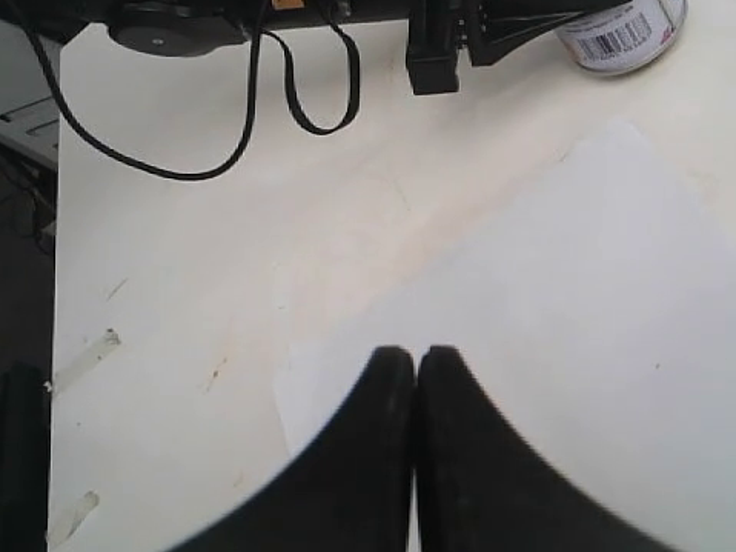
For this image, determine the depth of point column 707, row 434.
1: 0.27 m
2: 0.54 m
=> 1: 0.27 m
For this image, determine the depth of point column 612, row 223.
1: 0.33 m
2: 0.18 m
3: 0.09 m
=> 1: 0.33 m
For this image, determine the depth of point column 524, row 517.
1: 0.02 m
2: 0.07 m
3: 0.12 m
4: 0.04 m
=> 2: 0.07 m
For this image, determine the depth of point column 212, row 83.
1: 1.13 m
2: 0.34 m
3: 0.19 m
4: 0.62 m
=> 4: 0.62 m
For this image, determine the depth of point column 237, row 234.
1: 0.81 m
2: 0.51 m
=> 2: 0.51 m
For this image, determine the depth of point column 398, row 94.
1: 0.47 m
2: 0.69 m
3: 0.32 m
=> 1: 0.47 m
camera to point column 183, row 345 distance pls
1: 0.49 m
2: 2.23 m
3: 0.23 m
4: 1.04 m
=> 1: 0.49 m
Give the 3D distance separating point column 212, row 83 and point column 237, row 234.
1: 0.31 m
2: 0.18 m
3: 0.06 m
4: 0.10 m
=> 2: 0.18 m
